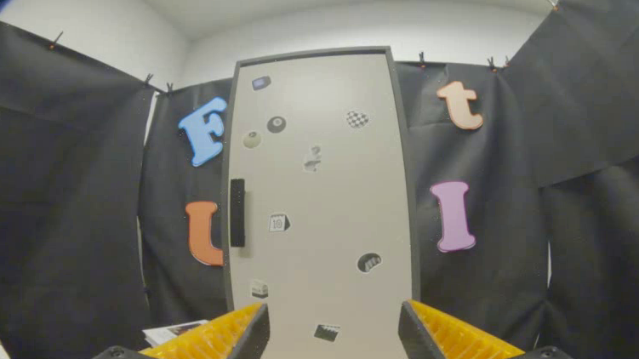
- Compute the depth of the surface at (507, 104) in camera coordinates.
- 43.3 in
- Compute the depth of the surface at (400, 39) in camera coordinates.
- 67.4 in
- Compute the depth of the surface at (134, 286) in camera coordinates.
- 40.8 in
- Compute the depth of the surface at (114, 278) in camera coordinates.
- 37.0 in
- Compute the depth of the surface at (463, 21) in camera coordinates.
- 63.4 in
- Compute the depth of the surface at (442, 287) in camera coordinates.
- 42.4 in
